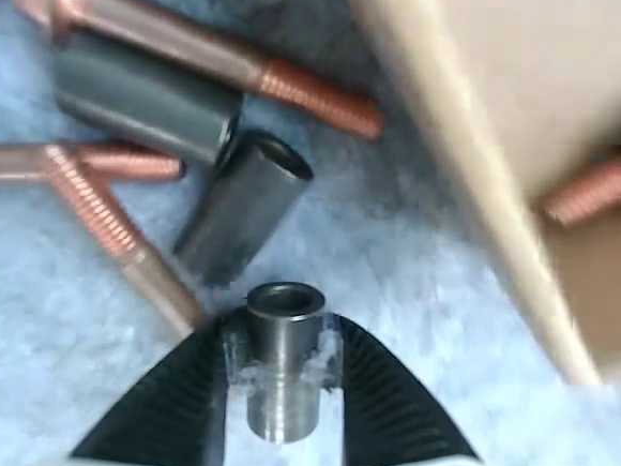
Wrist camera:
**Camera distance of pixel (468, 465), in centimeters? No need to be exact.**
8

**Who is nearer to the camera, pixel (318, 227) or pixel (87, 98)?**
pixel (87, 98)

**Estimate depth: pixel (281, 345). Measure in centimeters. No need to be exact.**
10

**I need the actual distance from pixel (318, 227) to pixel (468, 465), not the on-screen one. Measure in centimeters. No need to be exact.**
6

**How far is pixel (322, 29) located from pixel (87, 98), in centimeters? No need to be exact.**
5

